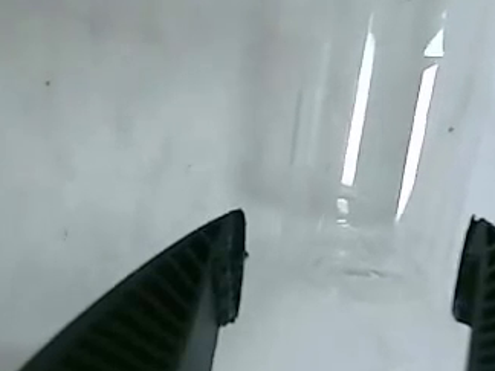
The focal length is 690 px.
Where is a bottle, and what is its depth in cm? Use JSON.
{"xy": [365, 72], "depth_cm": 18.3}
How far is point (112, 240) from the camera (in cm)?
19.8
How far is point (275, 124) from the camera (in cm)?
18.7
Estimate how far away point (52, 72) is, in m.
0.183
